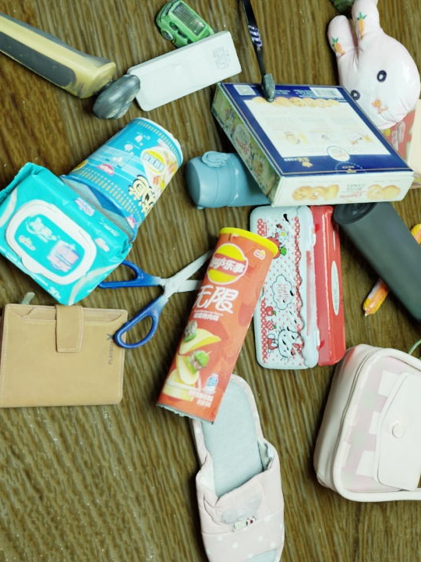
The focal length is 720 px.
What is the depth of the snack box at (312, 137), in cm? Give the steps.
Edge pixels: (217, 85), (409, 188)
True span across the view ≈ 25.4 cm
Apparent span = √((409 - 217)² + (188 - 85)²) = 218 px
Distance = focal length × true span / apparent span = 720 × 25.4 / 218 = 83.9 cm
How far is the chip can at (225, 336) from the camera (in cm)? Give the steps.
Edge pixels: (254, 233), (186, 416)
True span across the view ≈ 22.2 cm
Apparent span = √((254 - 186)² + (416 - 233)²) = 195 px
Distance = focal length × true span / apparent span = 720 × 22.2 / 195 = 82.0 cm
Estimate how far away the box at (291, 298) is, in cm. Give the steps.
Edge pixels: (295, 206), (301, 368)
True span across the view ≈ 20.4 cm
Apparent span = √((301 - 295)² + (368 - 206)²) = 162 px
Distance = focal length × true span / apparent span = 720 × 20.4 / 162 = 90.7 cm
